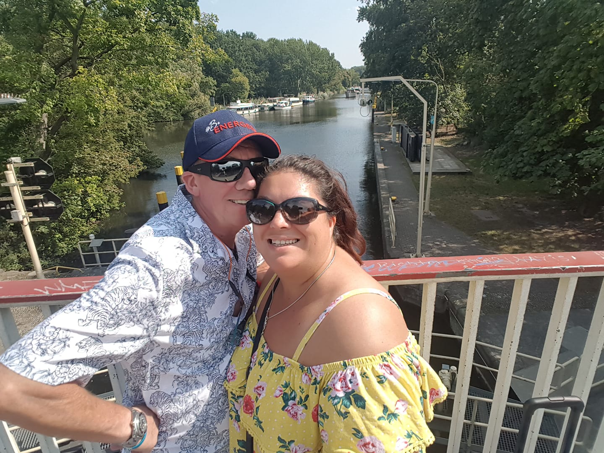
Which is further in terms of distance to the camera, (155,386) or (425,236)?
(425,236)

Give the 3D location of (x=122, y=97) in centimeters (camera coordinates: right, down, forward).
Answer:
(-749, -538, 1530)

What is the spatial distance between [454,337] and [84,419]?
1731mm

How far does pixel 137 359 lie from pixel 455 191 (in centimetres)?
1365

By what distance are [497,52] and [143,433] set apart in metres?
10.6

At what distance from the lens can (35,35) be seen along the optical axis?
34.5ft

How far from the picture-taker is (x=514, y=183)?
42.0ft

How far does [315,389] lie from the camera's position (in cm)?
104

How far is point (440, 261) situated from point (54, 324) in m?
1.32

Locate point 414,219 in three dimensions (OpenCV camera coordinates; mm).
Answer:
(3505, -215, 11430)

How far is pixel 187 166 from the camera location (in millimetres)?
1387

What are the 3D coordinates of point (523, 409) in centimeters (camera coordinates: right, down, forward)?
(88, 73, 146)

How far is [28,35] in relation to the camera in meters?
10.3

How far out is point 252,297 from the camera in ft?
4.90

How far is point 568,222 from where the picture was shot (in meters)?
9.55

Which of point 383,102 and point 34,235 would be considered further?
point 383,102

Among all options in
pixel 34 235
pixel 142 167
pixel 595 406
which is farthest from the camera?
pixel 142 167

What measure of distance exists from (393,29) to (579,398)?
21.3 m

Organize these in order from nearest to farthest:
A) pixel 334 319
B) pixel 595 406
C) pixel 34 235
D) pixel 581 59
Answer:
pixel 334 319 → pixel 595 406 → pixel 581 59 → pixel 34 235

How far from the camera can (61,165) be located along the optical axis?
13539 mm

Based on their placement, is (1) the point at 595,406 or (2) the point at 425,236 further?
(2) the point at 425,236

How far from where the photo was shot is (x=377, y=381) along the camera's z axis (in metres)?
0.94

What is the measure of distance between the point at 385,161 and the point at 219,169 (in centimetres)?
1952
